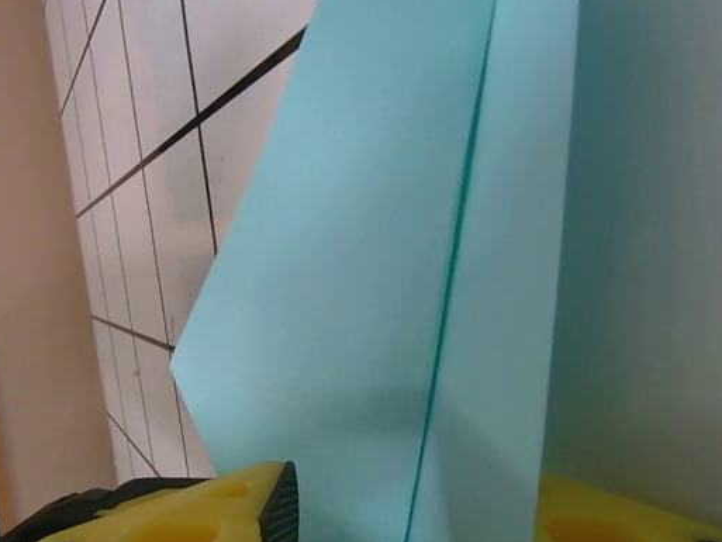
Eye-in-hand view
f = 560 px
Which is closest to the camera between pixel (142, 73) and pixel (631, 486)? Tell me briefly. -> Looks like pixel (631, 486).
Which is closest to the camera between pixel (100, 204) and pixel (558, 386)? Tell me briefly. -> Looks like pixel (558, 386).
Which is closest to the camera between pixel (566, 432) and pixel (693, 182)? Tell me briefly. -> Looks like pixel (693, 182).
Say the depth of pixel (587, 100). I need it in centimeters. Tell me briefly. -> 7.9 cm, roughly.
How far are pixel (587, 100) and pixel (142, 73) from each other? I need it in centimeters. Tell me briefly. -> The distance is about 25.1 cm.
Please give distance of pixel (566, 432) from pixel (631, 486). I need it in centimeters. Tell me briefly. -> It comes to 1.2 cm.
